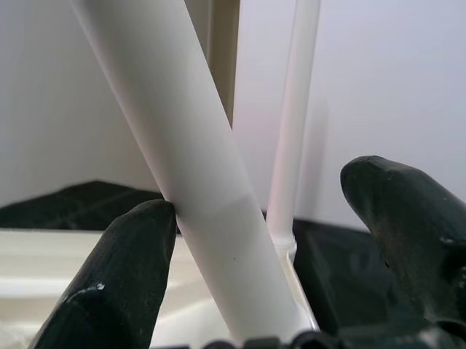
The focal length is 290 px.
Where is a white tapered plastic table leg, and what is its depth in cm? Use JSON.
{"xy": [143, 40], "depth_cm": 7.8}
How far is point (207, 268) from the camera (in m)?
0.114
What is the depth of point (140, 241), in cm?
7.1
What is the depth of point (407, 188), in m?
0.072
